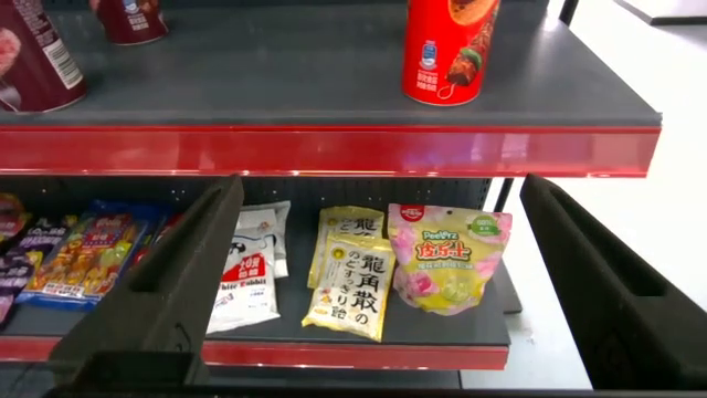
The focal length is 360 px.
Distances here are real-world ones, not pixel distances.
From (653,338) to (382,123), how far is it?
0.721ft

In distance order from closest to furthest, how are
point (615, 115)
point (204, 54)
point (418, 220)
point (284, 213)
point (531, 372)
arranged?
point (615, 115)
point (204, 54)
point (418, 220)
point (284, 213)
point (531, 372)

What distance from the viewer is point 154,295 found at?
0.077 meters

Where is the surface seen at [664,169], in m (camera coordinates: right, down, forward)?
(1.494, -0.154, 1.753)

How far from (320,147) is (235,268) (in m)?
0.437

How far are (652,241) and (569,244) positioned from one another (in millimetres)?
1822

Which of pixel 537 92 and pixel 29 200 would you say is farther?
pixel 29 200

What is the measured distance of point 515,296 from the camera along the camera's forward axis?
4.007 feet

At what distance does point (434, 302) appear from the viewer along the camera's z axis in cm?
60.2

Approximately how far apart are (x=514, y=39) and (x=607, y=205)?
157.0cm

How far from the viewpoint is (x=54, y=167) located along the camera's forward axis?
29.0cm

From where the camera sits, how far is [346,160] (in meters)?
0.276

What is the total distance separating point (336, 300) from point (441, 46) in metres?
0.461

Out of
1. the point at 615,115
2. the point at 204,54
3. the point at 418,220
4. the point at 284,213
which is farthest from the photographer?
the point at 284,213

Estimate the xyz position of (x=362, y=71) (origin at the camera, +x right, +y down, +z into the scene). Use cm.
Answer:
(0.8, -11.9, 33.3)

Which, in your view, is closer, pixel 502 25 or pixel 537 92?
pixel 537 92

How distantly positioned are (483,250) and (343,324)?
250 mm

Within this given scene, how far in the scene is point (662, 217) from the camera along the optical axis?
5.159 feet

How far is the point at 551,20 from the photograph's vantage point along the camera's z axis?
42.1 cm

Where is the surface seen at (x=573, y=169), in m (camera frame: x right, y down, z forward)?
(0.167, -0.024, 0.276)

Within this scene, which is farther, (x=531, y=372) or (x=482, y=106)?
(x=531, y=372)

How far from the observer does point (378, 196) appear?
754 mm

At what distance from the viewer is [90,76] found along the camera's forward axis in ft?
1.133
